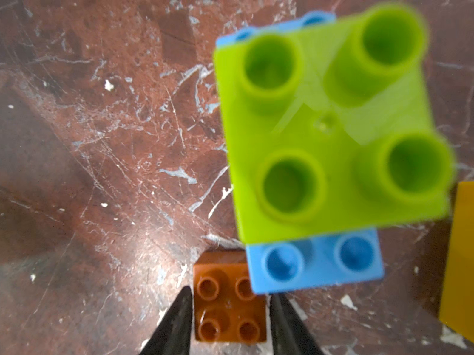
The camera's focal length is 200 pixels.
[request] What's the distance from the claw tips to the orange brick at 229,309?
[reply] approximately 0.9 centimeters
